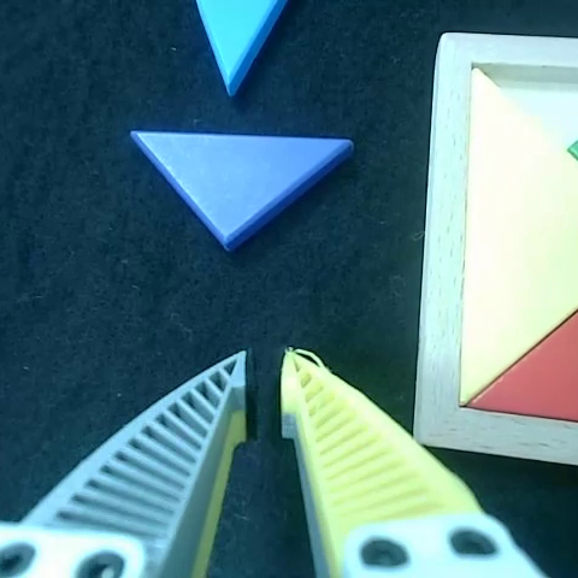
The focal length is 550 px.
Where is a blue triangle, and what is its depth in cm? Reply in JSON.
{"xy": [237, 180], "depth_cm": 15.4}
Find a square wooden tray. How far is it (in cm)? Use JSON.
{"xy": [432, 241], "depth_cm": 15.1}
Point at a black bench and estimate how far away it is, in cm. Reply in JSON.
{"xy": [25, 301], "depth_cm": 16.0}
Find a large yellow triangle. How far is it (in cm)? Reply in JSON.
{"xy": [534, 228], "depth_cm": 14.8}
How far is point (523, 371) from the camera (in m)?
0.140
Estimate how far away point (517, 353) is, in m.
0.141
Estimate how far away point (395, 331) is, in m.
0.148
